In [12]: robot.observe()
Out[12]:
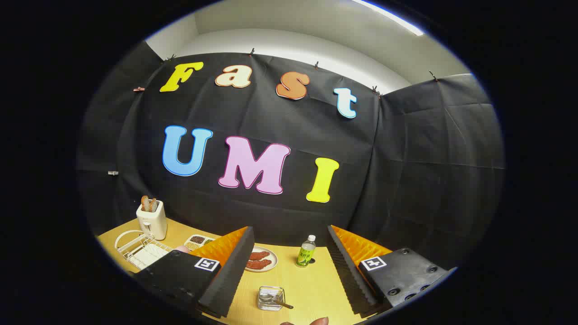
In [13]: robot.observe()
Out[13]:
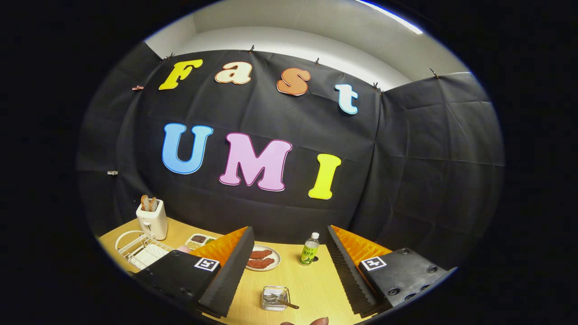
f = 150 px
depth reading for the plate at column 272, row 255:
55 centimeters
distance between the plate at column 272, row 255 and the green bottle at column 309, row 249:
18 centimeters
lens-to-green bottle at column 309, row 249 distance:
49 centimeters
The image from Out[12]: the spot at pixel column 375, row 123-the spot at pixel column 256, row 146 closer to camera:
the spot at pixel column 256, row 146
